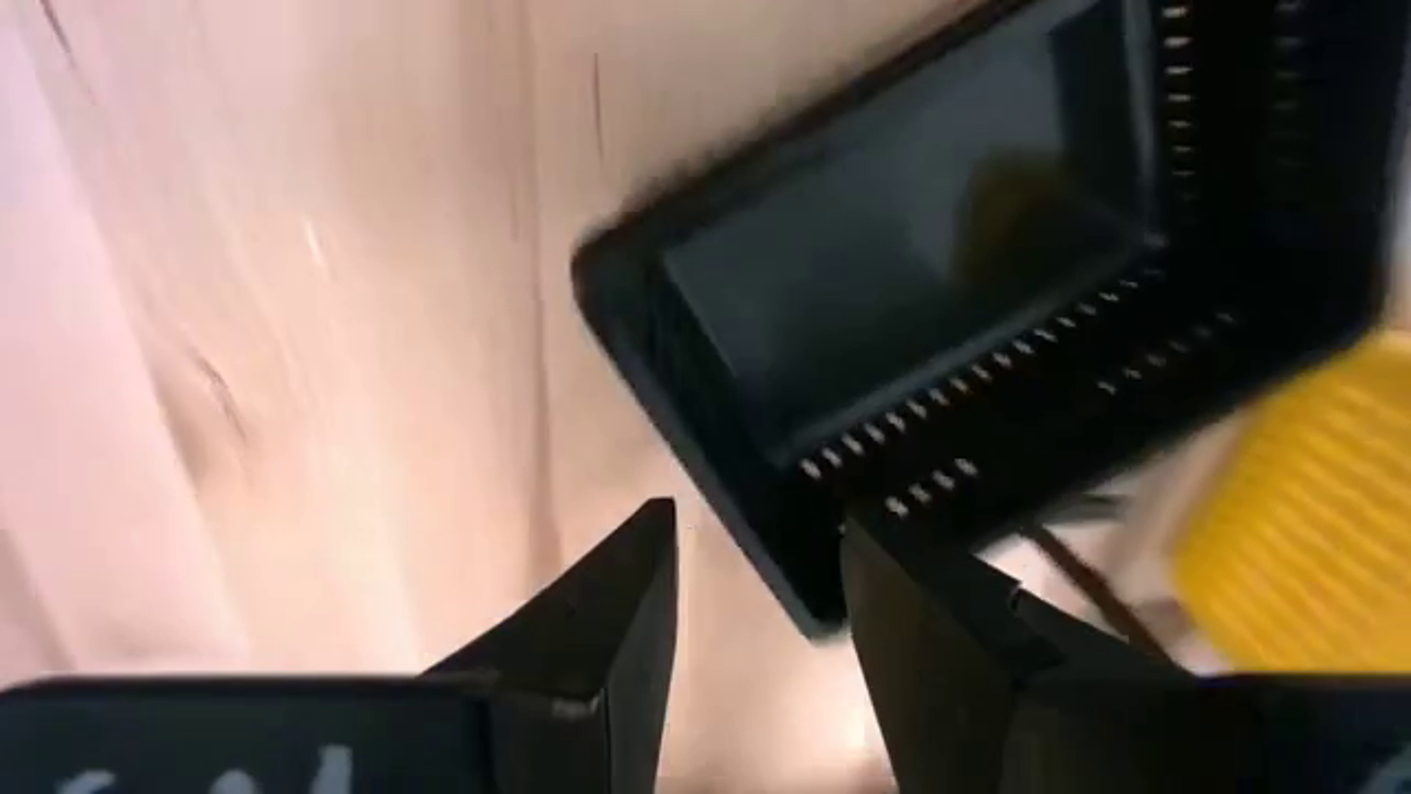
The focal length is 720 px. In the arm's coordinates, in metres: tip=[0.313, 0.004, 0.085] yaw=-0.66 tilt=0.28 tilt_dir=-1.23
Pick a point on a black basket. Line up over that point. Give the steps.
Black basket: at (1050, 243)
Going straight down, the gripper lands at: (667, 313)
Offset right in the picture ≈ 0.114 m
Offset up in the picture ≈ 0.008 m
Picture right, in the arm's axes = (cos(yaw), sin(yaw)) = (cos(-0.66), sin(-0.66)) = (0.790, -0.613)
Picture up, in the arm's axes = (-sin(yaw), cos(yaw)) = (0.613, 0.790)
Move = offset right × picture right + offset up × picture up = 0.114 × (0.790, -0.613) + 0.008 × (0.613, 0.790) = (0.095, -0.064) m
Target = tip + move = (0.313, 0.004) + (0.095, -0.064) = (0.408, -0.060) m
Distance to move = √(0.095² + (-0.064)²) = 0.115 m
Already lined up (within 0.02 m)? 0.115 ≥ 0.02, so no
